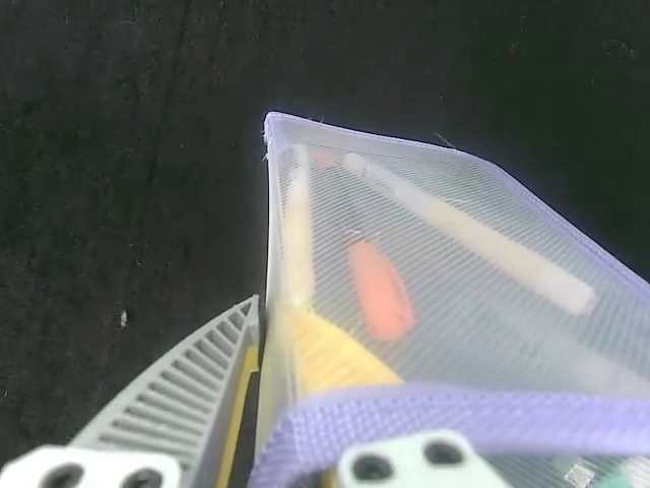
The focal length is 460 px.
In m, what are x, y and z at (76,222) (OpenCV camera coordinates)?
(-0.124, -0.008, 0.243)

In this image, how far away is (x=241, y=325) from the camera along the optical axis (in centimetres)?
12.2

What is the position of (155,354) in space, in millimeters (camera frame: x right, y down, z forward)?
(-86, 64, 254)

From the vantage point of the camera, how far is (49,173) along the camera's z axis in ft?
0.786

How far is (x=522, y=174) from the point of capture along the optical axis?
261 millimetres

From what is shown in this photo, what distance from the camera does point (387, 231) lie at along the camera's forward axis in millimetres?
211

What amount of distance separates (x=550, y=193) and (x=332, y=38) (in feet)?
0.491

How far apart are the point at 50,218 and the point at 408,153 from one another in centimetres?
19.1

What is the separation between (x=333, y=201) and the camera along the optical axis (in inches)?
8.50

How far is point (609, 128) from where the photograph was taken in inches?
10.34

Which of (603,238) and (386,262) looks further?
(603,238)

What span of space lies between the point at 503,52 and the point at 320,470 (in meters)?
0.246

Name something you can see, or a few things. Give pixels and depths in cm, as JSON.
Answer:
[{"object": "long pale pen", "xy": [477, 239], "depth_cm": 21.5}, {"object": "pouch", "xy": [437, 264], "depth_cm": 20.2}]

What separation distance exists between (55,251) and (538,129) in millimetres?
270

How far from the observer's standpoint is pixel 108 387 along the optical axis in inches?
10.00

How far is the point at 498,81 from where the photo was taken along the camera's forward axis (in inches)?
10.00
